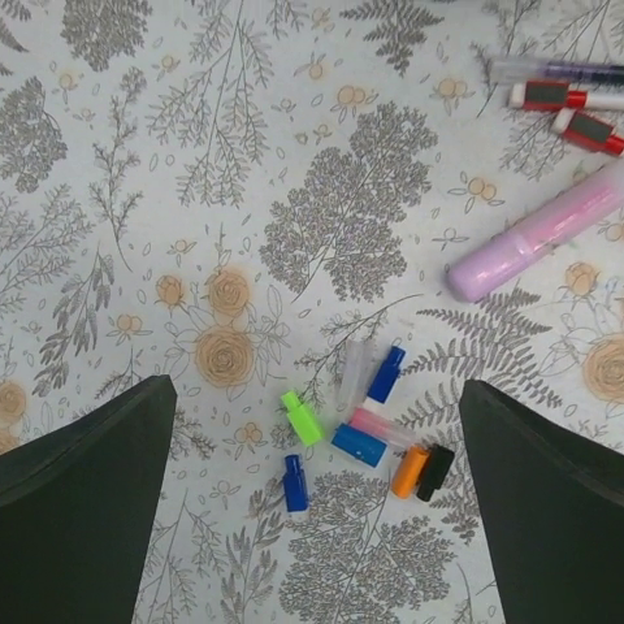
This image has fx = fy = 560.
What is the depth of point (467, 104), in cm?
32.7
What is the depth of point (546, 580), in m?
0.093
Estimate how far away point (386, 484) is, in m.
0.347
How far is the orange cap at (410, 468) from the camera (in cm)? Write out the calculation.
Physical span: about 3.2 cm
Endpoints: (397, 496), (421, 448)
Apparent span = sqrt((421 - 397)^2 + (496 - 448)^2) = 54 px
Depth = focal length * physical span / apparent span = 560 * 3.2 / 54 = 33.2 cm
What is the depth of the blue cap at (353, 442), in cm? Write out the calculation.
Physical span: about 3.0 cm
Endpoints: (335, 433), (381, 455)
Apparent span = sqrt((381 - 335)^2 + (455 - 433)^2) = 51 px
Depth = focal length * physical span / apparent span = 560 * 3.0 / 51 = 32.9 cm
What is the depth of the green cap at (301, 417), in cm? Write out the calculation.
Physical span: about 3.5 cm
Endpoints: (289, 391), (314, 443)
Apparent span = sqrt((314 - 289)^2 + (443 - 391)^2) = 58 px
Depth = focal length * physical span / apparent span = 560 * 3.5 / 58 = 33.8 cm
